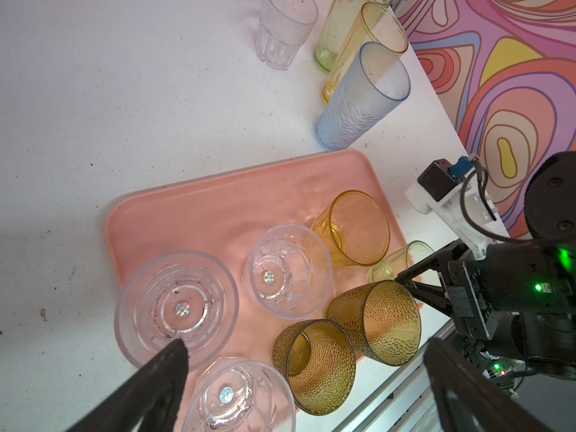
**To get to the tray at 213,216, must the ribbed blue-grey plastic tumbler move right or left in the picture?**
left

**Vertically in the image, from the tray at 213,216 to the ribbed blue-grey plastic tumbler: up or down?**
up

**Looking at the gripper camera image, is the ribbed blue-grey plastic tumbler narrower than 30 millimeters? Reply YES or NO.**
NO.

